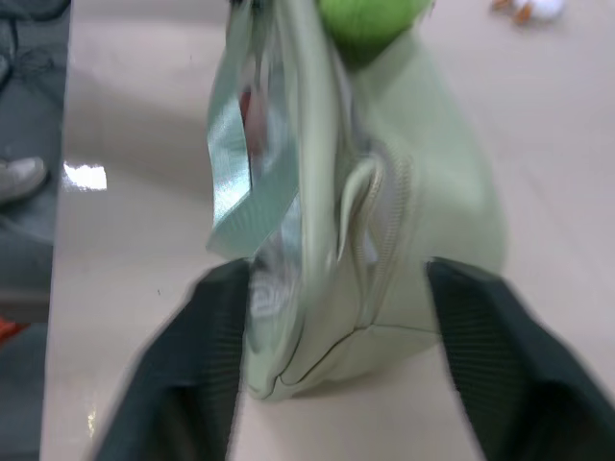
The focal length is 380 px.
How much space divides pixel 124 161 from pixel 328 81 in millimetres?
231

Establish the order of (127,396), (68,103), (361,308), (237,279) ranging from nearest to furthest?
(127,396), (237,279), (361,308), (68,103)

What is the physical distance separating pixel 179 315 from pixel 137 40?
0.395 metres

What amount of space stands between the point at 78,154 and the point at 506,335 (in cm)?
31.8

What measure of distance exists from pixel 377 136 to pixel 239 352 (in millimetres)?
76

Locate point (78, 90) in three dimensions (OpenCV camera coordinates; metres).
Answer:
(-0.198, -0.124, 0.329)

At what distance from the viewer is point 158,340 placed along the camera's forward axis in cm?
6.9

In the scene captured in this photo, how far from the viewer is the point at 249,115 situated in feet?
0.628

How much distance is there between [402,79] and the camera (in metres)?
0.141

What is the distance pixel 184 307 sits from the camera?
7.8 cm

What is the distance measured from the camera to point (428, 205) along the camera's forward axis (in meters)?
0.109

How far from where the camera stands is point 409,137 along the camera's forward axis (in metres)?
0.122

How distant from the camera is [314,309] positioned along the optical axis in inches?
4.25

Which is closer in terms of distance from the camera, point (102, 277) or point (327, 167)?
point (327, 167)

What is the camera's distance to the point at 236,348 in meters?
0.080

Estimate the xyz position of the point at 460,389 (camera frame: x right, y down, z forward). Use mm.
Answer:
(34, 35, 82)

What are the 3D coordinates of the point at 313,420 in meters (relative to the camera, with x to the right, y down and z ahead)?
(0.005, 0.102, 0.203)

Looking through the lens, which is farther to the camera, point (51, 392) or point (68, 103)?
point (68, 103)

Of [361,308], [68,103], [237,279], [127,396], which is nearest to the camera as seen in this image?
[127,396]

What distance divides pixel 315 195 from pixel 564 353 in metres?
0.063

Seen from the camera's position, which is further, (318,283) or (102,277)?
(102,277)

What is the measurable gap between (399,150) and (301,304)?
0.180 feet

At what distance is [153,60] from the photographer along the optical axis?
36.5cm
